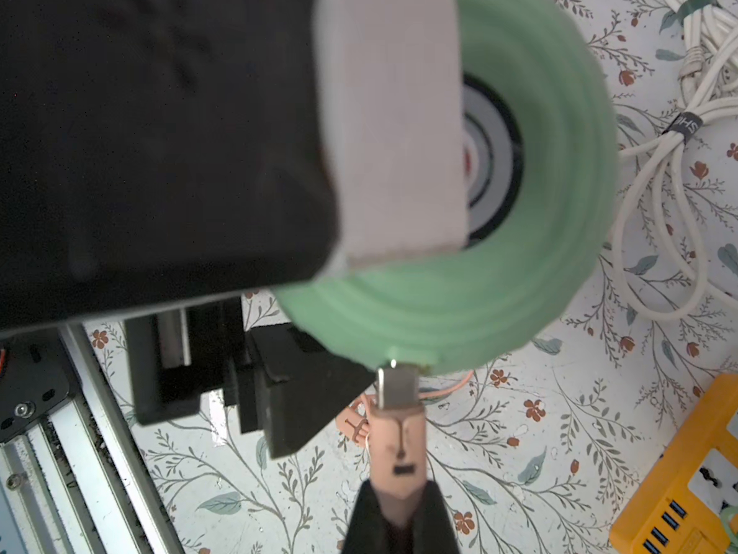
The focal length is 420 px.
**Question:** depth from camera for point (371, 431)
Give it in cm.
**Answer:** 7.9 cm.

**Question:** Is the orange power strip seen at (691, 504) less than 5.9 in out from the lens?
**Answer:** No.

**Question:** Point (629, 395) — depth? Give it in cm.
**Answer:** 32.3 cm.

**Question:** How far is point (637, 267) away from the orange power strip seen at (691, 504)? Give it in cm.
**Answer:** 17.0 cm.

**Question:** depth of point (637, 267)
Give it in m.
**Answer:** 0.344 m.

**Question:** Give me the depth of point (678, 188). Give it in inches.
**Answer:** 13.0 in.

